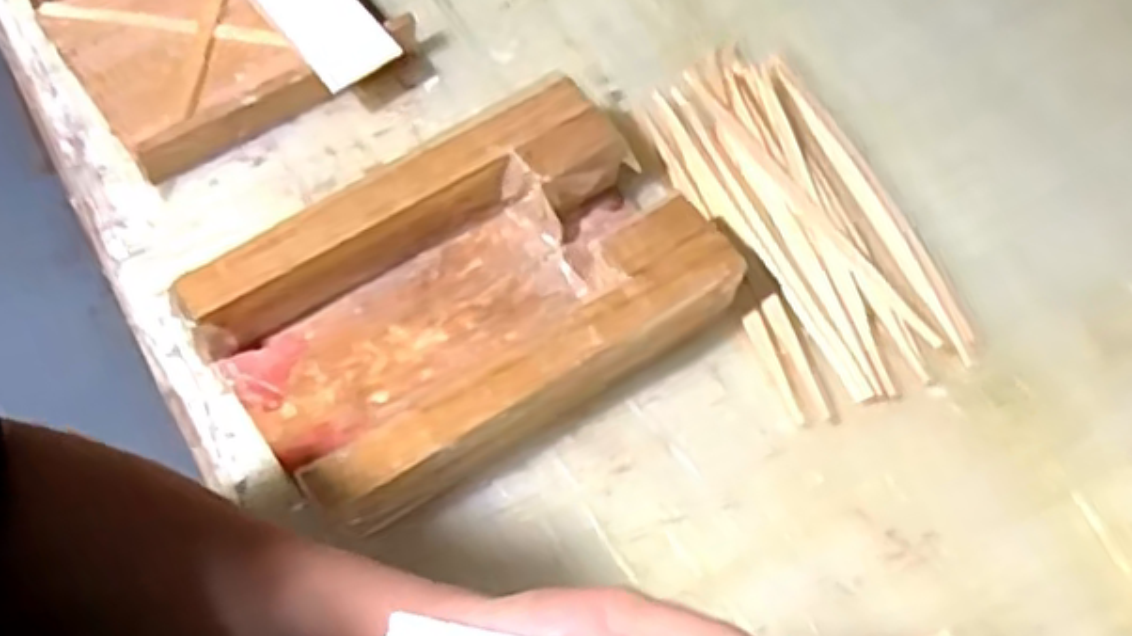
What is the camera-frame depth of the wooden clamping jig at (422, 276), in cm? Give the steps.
Edges: (274, 463), (707, 214)
Physical span across the line of sight ~ 28.7 cm
Span in pixels = sqrt((707 - 274)**2 + (463 - 214)**2) = 499 px
Focal length ~ 1100 px
Distance from the camera = focal length * physical span / span in pixels = 1100 * 28.7 / 499 = 63.3 cm
